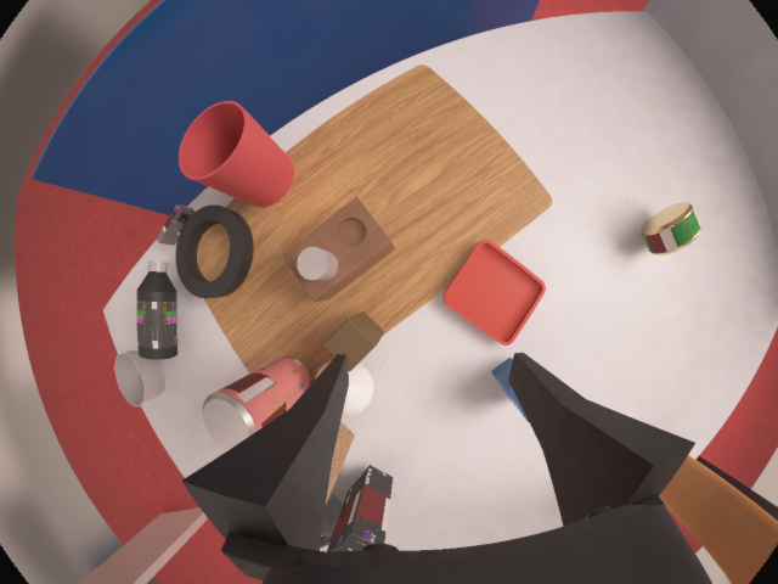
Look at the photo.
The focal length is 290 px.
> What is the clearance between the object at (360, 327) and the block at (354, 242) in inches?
1.2 inches
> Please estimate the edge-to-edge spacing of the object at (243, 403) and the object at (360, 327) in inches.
2.4 inches
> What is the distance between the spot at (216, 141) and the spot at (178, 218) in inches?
5.0 inches
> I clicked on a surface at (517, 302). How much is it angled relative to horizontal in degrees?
0 degrees
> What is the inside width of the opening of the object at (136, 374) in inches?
3.2 inches
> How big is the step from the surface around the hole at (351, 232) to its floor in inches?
0.2 inches
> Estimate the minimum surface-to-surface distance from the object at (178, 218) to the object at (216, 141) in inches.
3.2 inches
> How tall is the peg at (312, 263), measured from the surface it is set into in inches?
1.2 inches
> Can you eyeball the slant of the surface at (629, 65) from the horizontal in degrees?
0 degrees
